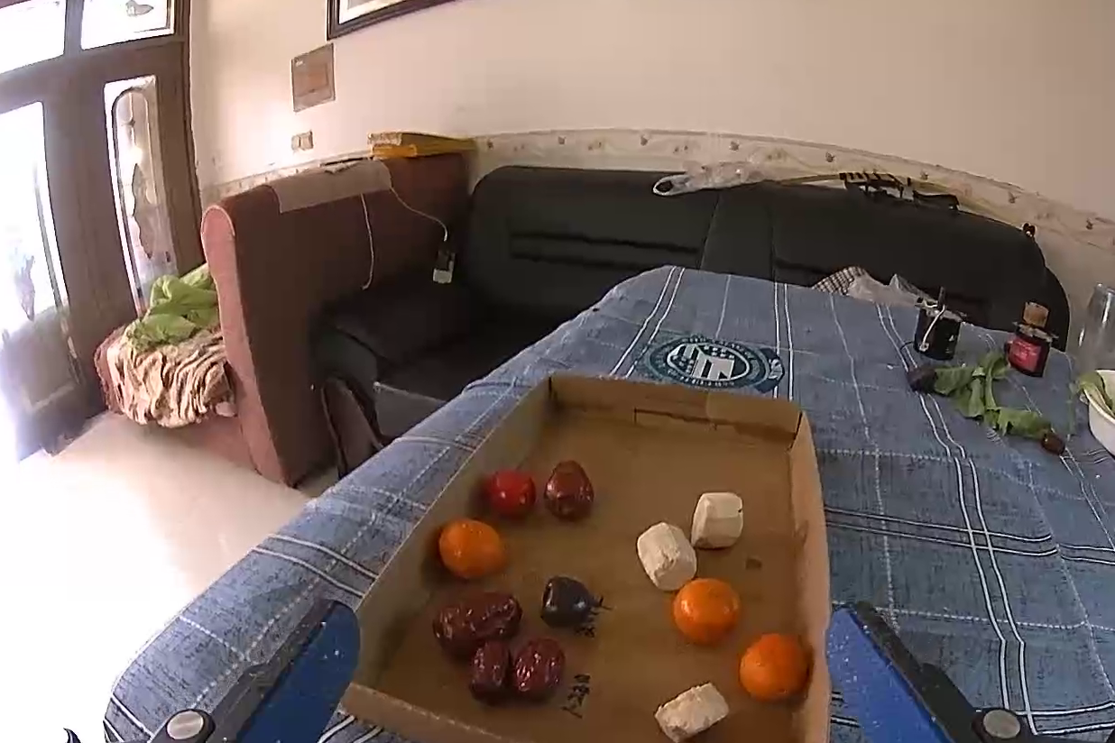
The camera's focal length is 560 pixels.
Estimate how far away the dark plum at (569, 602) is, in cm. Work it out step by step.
Real span ≈ 2.8 cm
Edges: (541, 597), (598, 609)
Span in the image = √((598 - 541)² + (609 - 597)²) = 58 px
Depth = focal length × real span / span in the image = 560 × 2.8 / 58 = 27.0 cm
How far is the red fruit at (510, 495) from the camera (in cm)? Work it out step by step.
Real span ≈ 3.3 cm
Edges: (482, 495), (537, 495)
Span in the image = 537 - 482 = 55 px
Depth = focal length × real span / span in the image = 560 × 3.3 / 55 = 33.6 cm
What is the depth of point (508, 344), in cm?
151.3
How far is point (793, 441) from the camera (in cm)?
40.2
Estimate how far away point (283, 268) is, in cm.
128.1
